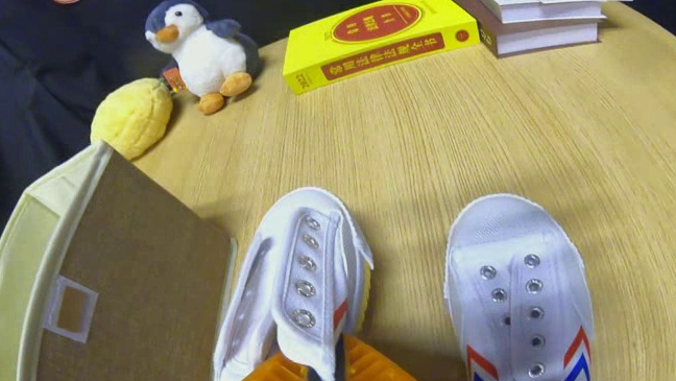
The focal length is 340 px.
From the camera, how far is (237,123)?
45.5 centimetres

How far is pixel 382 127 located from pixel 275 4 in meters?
0.507

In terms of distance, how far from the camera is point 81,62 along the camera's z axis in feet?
2.467

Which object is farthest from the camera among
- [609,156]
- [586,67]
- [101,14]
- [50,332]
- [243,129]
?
[101,14]

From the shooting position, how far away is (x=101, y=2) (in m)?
0.578

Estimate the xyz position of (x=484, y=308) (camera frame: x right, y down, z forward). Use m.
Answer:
(0.078, 0.071, 0.159)

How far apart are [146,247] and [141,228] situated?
0.62 inches

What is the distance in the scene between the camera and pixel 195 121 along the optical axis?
511 mm

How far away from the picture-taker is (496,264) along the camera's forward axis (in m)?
0.173

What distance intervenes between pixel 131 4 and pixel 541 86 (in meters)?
0.868

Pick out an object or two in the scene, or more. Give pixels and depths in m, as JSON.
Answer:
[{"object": "wooden table", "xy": [586, 144], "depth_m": 0.239}, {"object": "beige fabric storage box", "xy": [96, 312], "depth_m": 0.146}, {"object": "yellow book", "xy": [378, 40], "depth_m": 0.383}, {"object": "yellow plush", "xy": [133, 116], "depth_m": 0.471}, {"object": "plush penguin", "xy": [200, 52], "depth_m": 0.448}, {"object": "pale wood counter", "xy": [534, 144], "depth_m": 0.261}]

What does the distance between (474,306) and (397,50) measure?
34.8 centimetres

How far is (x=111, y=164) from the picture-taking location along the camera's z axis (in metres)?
0.186

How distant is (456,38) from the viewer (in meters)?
0.367

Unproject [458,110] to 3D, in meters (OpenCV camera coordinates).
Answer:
(0.120, -0.092, 0.318)

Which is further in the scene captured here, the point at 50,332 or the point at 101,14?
the point at 101,14

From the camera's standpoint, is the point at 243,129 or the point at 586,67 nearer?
the point at 586,67

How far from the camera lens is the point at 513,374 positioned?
127mm
